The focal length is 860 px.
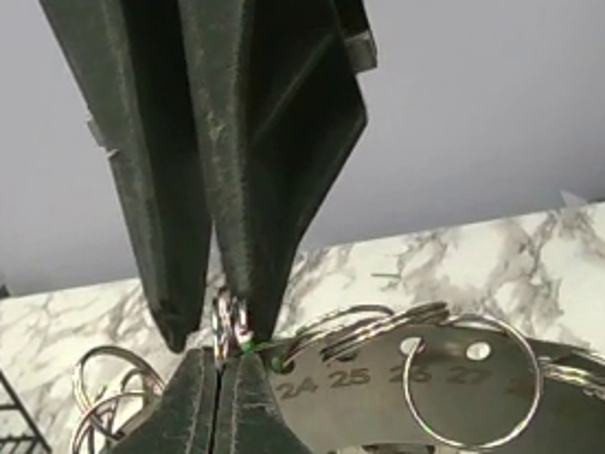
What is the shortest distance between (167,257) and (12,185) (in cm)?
86.4

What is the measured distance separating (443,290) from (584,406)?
22.59 inches

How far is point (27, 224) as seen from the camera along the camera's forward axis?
3.272 feet

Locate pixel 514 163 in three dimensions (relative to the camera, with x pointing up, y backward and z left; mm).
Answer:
(59, -824, -199)

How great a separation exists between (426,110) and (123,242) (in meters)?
0.384

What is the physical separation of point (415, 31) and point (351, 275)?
0.226 metres

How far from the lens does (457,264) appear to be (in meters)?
0.755

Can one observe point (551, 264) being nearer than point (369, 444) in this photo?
No

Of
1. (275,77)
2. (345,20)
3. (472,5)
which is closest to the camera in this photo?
(275,77)

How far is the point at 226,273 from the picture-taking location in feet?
0.519

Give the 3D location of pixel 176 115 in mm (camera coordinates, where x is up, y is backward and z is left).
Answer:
(24, -186, 27)

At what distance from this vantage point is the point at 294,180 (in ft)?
0.618

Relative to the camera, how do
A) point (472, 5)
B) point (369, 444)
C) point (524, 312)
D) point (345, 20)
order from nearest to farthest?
1. point (369, 444)
2. point (345, 20)
3. point (524, 312)
4. point (472, 5)

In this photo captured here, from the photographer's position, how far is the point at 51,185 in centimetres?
95.7

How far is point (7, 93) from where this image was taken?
0.906m

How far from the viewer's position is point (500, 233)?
2.549 feet

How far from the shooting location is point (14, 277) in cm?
104.6

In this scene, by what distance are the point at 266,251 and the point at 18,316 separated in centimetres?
84.5

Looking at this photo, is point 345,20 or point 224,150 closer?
point 224,150

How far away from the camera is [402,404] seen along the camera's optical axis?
0.159 metres

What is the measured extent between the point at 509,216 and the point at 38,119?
1.644 feet

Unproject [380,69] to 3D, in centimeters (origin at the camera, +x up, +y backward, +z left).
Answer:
(14.5, -80.3, -7.1)
